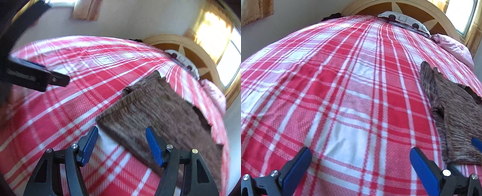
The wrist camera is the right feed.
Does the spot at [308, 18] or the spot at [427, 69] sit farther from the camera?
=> The more distant is the spot at [308, 18].
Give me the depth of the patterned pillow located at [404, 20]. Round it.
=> The camera is 41 inches from the patterned pillow located at [404, 20].
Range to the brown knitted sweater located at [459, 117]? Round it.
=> 7 inches.
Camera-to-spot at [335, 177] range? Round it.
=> Close to 4 inches.
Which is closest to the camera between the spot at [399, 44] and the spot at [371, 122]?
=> The spot at [371, 122] is closer to the camera.
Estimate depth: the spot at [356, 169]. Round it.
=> Its depth is about 4 inches.
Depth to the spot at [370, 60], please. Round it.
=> Roughly 11 inches from the viewpoint.
